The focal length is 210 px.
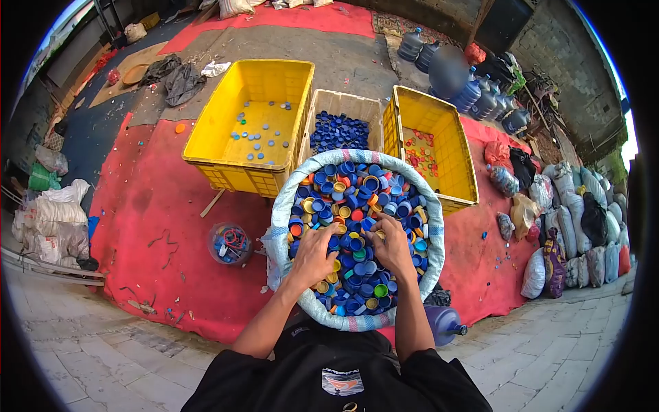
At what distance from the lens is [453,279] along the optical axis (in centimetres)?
137.4

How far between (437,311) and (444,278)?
535mm

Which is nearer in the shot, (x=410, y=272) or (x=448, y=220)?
(x=410, y=272)

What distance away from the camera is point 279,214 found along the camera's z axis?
47.8cm

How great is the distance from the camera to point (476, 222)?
1.53 meters

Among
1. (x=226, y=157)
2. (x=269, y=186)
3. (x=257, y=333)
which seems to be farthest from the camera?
(x=226, y=157)

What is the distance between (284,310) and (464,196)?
95.8 cm

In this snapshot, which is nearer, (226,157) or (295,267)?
(295,267)

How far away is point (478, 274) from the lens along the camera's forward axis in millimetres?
1409

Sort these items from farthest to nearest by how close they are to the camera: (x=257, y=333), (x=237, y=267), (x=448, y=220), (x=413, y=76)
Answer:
(x=413, y=76) → (x=448, y=220) → (x=237, y=267) → (x=257, y=333)

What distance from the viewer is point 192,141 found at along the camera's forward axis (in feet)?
2.20

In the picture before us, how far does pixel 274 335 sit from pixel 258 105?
1160 mm

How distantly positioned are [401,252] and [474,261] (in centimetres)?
163.8

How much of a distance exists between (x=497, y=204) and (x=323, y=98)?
1.98 metres

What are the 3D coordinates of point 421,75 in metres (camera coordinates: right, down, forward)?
(1.241, -1.645, 2.048)

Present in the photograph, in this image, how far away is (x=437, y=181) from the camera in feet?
3.74

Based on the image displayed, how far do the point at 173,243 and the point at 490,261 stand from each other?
2705 millimetres

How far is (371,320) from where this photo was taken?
1.377 feet

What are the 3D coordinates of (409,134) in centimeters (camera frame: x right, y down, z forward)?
(56.7, -47.4, 124.0)

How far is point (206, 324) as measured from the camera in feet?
3.88

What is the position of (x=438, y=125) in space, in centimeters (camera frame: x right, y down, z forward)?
(74.6, -52.4, 113.9)

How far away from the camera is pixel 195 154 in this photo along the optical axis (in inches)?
27.40

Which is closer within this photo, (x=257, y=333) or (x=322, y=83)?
(x=257, y=333)
